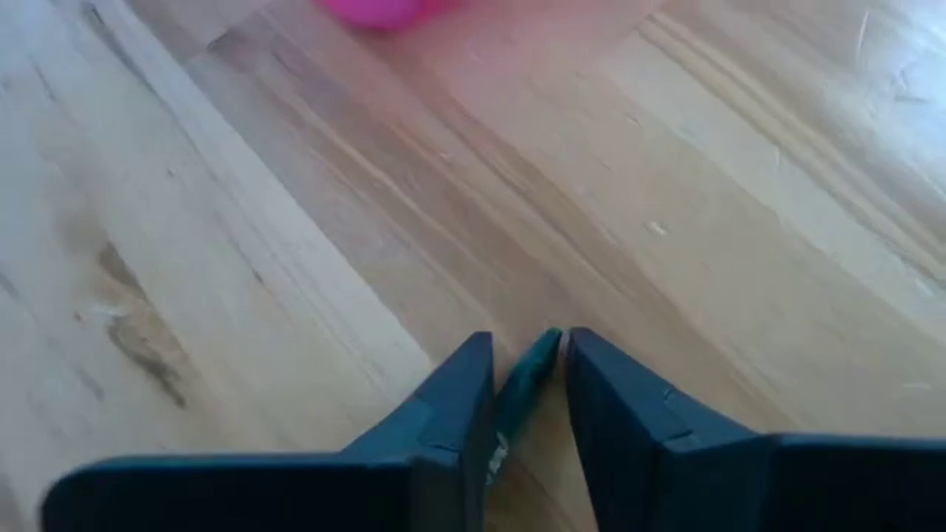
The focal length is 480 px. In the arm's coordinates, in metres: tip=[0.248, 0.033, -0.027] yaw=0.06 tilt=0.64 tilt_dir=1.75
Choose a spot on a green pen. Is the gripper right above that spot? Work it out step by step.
Green pen: pixel (525, 380)
Spot straight below the gripper: (527, 350)
Offset right in the image ≈ 0.000 m
Offset up in the image ≈ -0.008 m
Image right, in the arm's axes = (cos(yaw), sin(yaw)) = (cos(0.06), sin(0.06)) = (0.998, 0.060)
Image up, in the arm's axes = (-sin(yaw), cos(yaw)) = (-0.060, 0.998)
Move = offset right × image right + offset up × image up = 0.000 × (0.998, 0.060) + (-0.008) × (-0.060, 0.998) = (0.000, -0.008) m
Goal = tip + move = (0.248, 0.033) + (0.000, -0.008) = (0.248, 0.025) m
Length of the move = √(0.000² + (-0.008)²) = 0.008 m
Lined up (within 0.02 m)? 0.008 < 0.02, so yes
